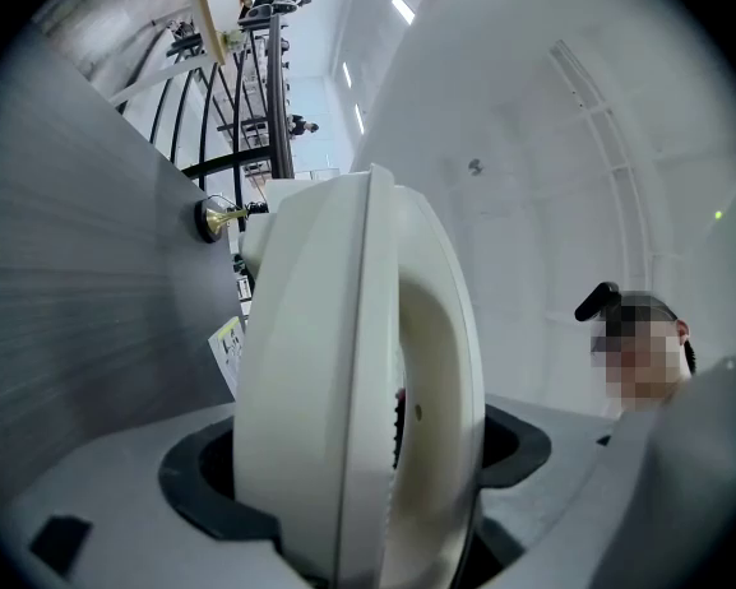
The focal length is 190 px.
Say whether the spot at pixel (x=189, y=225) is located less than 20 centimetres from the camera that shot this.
no
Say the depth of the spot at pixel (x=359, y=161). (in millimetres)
~3206 millimetres
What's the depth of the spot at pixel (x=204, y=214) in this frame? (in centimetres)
~42.9 centimetres
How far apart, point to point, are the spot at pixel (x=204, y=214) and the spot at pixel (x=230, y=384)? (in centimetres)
~48.9 centimetres
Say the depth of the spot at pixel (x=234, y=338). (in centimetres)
~50.8 centimetres
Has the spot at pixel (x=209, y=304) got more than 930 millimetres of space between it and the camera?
no
